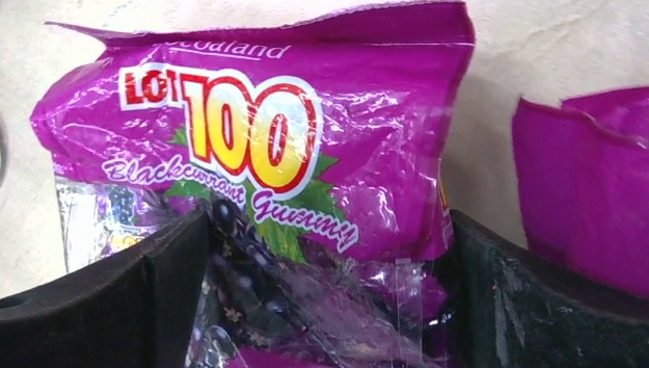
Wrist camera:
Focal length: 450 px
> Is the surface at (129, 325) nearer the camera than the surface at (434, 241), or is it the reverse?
surface at (129, 325)
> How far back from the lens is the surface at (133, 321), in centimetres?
7.4
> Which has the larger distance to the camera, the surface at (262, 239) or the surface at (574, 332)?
surface at (262, 239)
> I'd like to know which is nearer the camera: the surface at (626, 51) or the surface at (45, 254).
surface at (626, 51)
